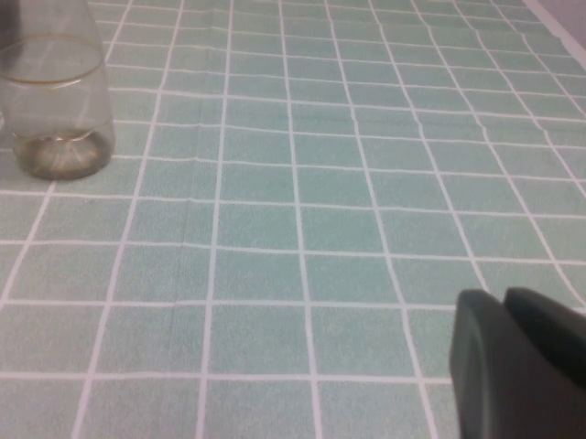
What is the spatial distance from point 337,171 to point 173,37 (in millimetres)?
229

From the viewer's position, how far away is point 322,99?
446 millimetres

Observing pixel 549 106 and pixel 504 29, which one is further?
pixel 504 29

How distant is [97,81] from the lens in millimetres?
320

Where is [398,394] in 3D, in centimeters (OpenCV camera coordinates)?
(4.9, 7.4, 25.3)

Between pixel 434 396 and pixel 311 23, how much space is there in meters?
0.41

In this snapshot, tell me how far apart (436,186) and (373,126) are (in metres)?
0.08

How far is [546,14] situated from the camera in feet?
2.07

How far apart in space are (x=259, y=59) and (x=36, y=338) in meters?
0.32

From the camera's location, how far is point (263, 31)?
1.737 ft

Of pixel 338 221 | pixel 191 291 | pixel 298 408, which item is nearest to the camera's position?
pixel 298 408

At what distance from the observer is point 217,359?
258mm

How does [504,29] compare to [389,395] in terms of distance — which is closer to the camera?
[389,395]

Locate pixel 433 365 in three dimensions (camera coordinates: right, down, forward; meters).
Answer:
(0.068, 0.064, 0.266)

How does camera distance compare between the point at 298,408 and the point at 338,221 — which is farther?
the point at 338,221

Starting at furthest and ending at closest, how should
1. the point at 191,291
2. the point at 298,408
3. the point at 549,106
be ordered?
the point at 549,106
the point at 191,291
the point at 298,408

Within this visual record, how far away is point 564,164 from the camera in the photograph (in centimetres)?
40.6

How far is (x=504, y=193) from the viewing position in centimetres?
37.4

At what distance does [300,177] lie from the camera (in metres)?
0.37

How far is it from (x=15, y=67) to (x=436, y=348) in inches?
10.21

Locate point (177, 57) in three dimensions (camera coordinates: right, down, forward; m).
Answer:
(-0.097, -0.149, 0.476)

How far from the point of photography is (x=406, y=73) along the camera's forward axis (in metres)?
0.49
